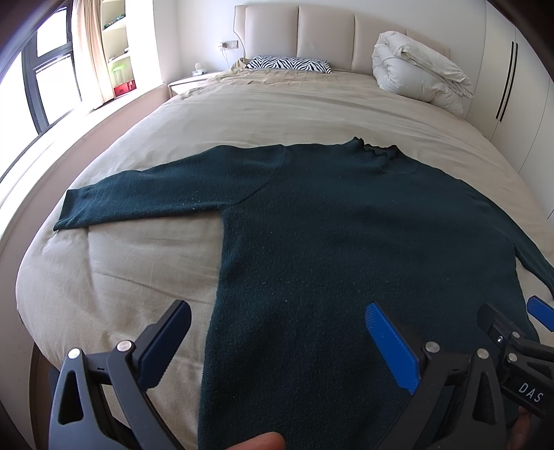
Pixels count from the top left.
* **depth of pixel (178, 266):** 20 centimetres.
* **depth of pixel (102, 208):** 24 centimetres.
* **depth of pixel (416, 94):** 81 centimetres.
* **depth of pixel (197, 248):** 21 centimetres.
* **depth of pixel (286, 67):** 109 centimetres.
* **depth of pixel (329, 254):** 20 centimetres.
